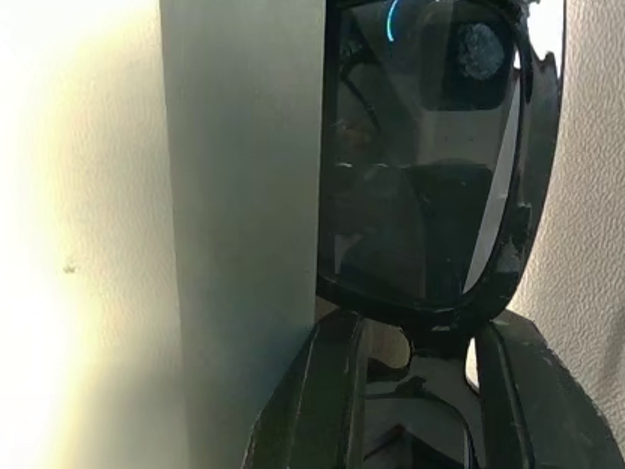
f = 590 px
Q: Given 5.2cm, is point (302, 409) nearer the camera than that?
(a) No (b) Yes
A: (a)
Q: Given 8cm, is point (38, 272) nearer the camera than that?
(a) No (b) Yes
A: (a)
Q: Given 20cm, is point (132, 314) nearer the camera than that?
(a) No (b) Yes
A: (b)
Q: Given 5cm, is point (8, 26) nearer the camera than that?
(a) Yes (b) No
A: (b)
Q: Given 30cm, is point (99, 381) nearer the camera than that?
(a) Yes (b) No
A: (a)
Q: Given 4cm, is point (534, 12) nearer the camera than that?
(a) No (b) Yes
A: (a)
